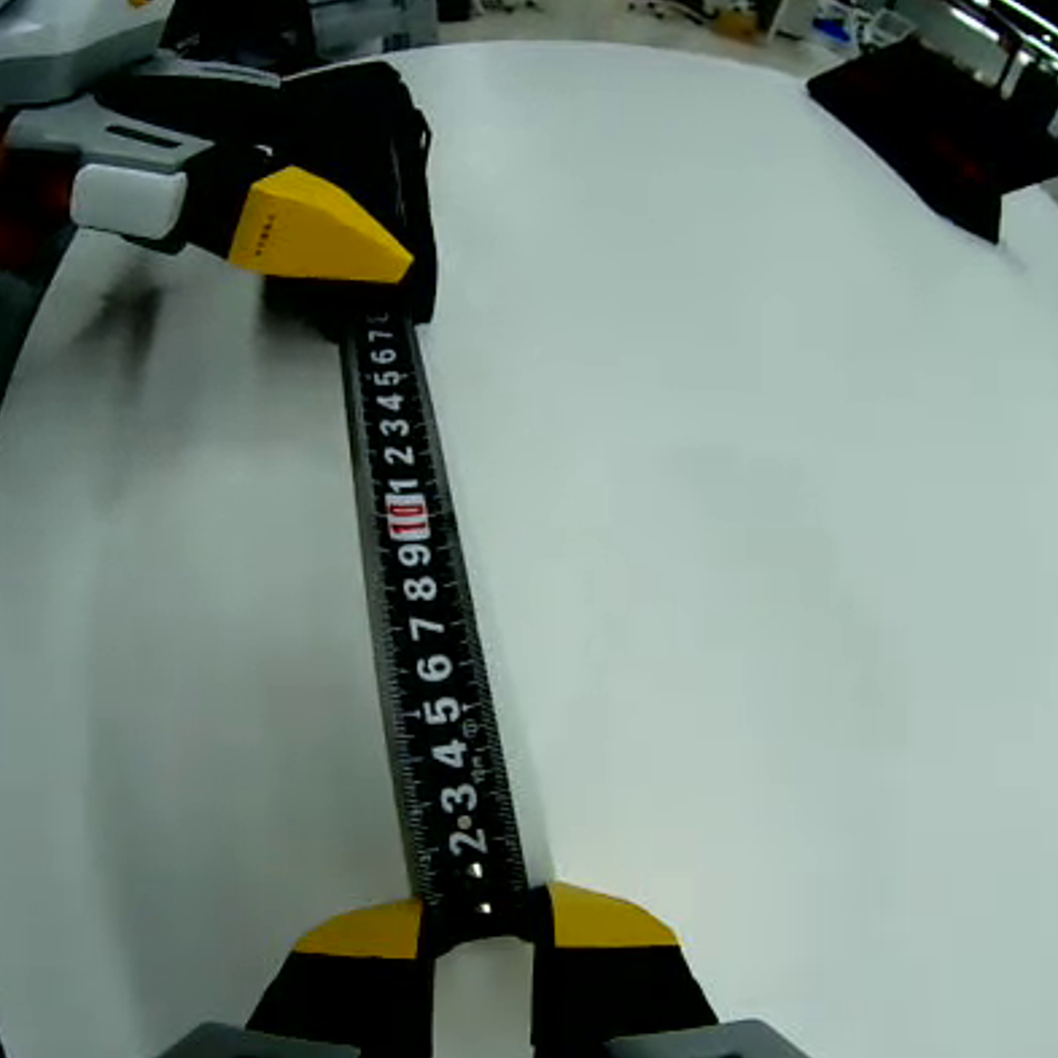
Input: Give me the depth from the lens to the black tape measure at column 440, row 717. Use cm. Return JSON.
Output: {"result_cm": 12}
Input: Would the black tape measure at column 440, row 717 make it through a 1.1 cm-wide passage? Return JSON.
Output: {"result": false}
